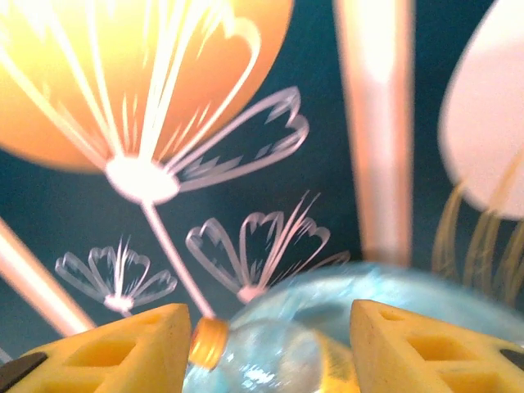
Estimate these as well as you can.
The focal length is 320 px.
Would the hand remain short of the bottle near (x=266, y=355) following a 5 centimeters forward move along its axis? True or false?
True

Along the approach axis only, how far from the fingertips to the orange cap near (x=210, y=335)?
7.6 centimeters

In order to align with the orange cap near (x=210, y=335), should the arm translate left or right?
Left

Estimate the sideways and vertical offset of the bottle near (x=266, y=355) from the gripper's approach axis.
0.1 centimeters to the right; 11.7 centimeters down

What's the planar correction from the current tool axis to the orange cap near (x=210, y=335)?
3.5 centimeters to the left; 9.5 centimeters down

